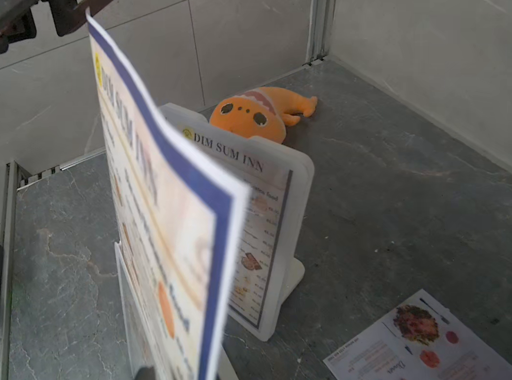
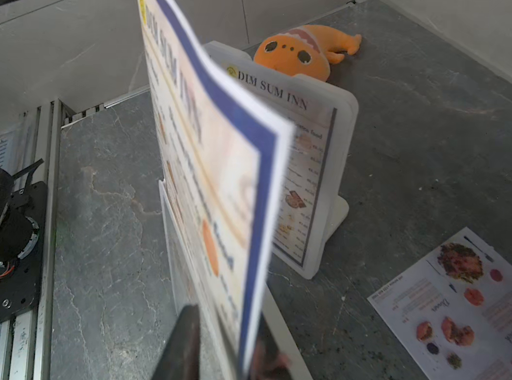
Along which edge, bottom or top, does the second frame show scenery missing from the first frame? Bottom.
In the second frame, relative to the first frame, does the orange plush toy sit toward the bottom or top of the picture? Top.
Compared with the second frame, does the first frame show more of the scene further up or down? Up.
